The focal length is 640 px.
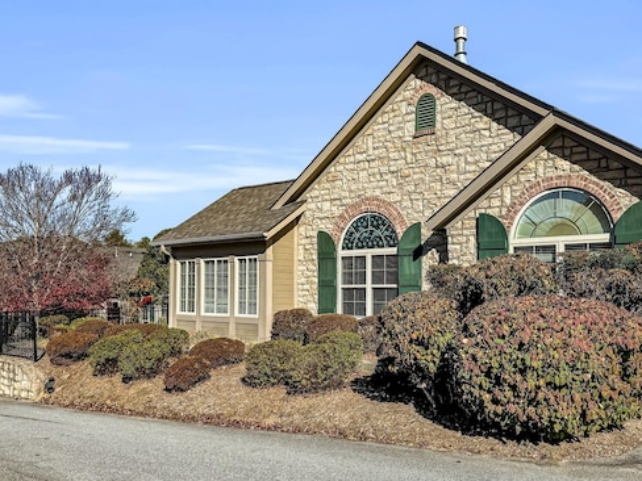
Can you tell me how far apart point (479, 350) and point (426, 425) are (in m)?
1.69

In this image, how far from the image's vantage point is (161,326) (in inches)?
621

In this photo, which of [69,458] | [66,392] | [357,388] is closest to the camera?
[69,458]

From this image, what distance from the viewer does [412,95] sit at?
1533 centimetres

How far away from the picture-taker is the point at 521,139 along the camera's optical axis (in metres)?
11.7

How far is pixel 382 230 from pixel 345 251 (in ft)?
4.04

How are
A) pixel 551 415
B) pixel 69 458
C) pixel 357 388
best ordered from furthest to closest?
pixel 357 388 → pixel 69 458 → pixel 551 415

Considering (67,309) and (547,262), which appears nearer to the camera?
(547,262)

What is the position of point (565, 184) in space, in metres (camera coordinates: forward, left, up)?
(11.44, -4.47, 1.03)

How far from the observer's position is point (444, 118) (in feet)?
48.3

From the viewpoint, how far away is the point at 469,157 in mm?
14194

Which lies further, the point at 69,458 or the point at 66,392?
the point at 66,392

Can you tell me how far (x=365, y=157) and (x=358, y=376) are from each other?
6.72m

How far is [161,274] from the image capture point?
30.6 m

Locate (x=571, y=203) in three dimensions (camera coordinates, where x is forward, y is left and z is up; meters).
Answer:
(11.39, -4.58, 0.69)

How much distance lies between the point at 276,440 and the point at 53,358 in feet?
29.1

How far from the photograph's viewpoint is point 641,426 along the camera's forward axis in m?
7.69

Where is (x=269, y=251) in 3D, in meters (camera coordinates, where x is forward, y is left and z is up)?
(16.73, 1.35, -0.29)

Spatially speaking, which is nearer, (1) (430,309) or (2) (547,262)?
(1) (430,309)

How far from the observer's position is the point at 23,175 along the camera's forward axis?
1070 inches

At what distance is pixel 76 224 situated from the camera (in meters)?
27.0

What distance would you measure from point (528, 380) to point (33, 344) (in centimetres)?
1295

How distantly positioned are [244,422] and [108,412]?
349cm
